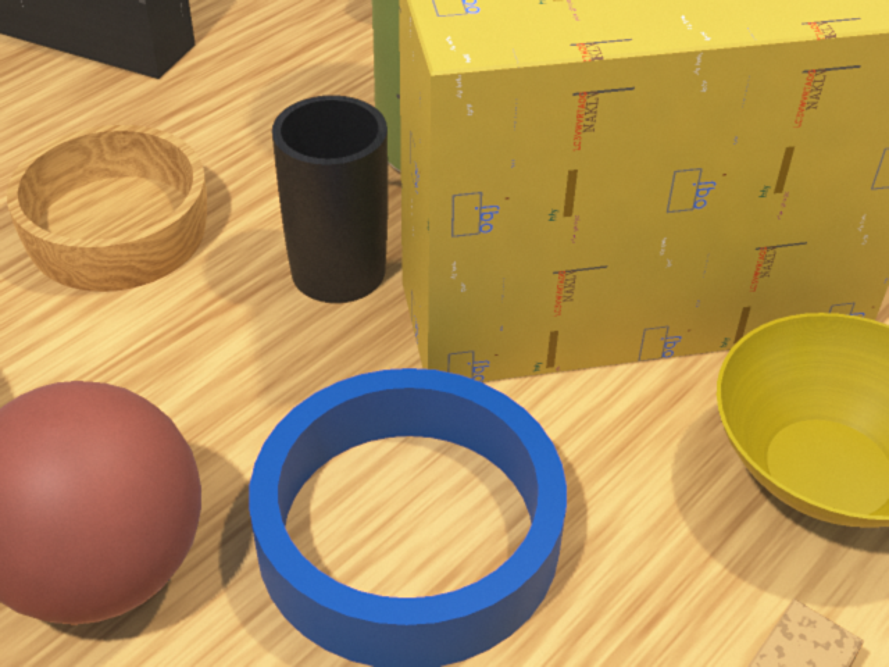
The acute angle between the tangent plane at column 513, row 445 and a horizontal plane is 90 deg.
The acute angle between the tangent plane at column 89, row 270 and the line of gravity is 5 deg.
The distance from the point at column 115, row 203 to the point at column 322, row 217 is 10.9 cm.
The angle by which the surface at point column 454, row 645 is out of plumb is 0 deg.
